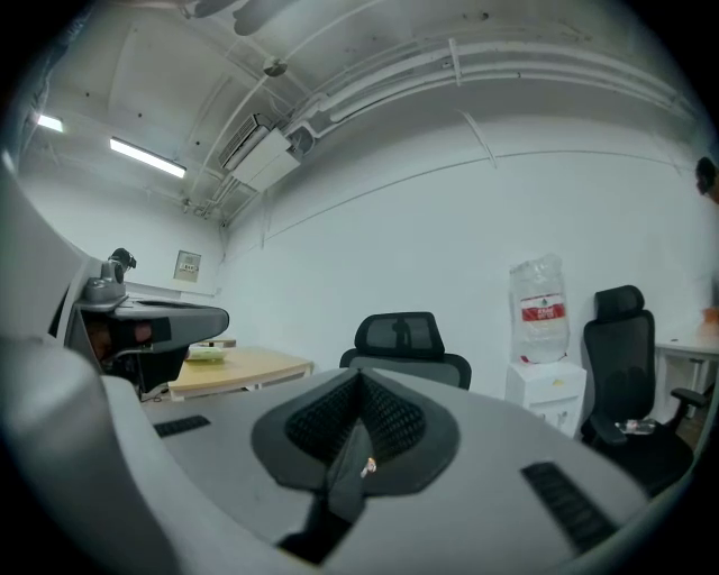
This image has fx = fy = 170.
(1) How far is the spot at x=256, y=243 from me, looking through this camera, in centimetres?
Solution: 213.1 centimetres
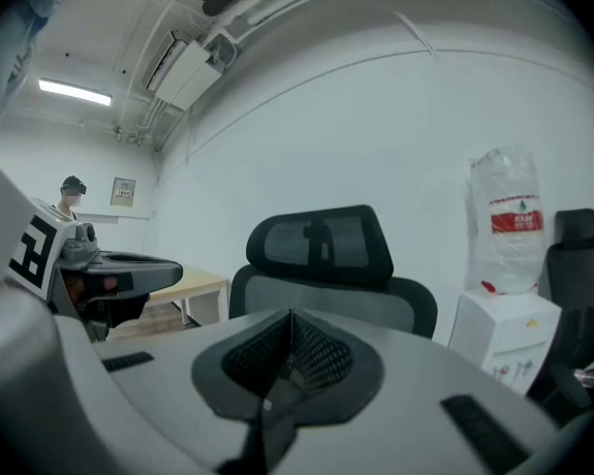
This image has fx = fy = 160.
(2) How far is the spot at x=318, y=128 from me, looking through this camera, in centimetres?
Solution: 72.4 centimetres
